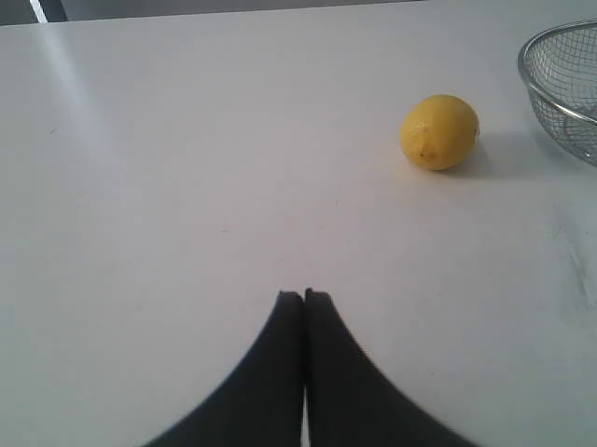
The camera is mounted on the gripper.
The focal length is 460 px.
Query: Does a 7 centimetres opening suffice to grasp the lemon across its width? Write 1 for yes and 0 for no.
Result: 1
